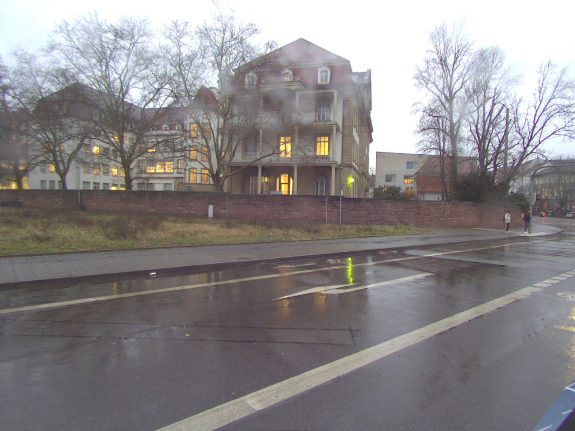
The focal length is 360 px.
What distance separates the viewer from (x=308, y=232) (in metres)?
17.6

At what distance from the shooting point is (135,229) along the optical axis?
1316 centimetres

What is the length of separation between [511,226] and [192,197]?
30859 mm

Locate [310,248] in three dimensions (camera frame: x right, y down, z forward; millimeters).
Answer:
(819, 1131, 12744)

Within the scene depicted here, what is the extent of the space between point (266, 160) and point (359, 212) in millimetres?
16011

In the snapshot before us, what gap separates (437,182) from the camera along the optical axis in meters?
66.9

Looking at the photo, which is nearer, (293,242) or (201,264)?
(201,264)

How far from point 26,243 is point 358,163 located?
44.7 metres

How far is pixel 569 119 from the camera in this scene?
30.4m

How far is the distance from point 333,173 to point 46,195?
112 feet

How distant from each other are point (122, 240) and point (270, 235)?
6039mm

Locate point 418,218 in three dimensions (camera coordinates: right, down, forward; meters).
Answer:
(11.40, 0.21, 30.80)

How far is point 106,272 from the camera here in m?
7.77

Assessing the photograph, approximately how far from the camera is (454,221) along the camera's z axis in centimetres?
3158

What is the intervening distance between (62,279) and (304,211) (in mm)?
24620

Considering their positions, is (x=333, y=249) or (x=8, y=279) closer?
(x=8, y=279)

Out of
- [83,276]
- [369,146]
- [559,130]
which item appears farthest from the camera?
[369,146]

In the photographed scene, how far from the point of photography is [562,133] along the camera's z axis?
31681 millimetres

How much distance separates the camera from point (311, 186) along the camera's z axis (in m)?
43.8

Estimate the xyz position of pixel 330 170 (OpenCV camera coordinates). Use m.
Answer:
(5.28, -5.30, 43.11)

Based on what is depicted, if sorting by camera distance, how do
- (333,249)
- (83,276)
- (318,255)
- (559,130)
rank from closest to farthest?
(83,276) → (318,255) → (333,249) → (559,130)

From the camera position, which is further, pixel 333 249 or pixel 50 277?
pixel 333 249

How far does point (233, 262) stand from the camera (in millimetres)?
9707
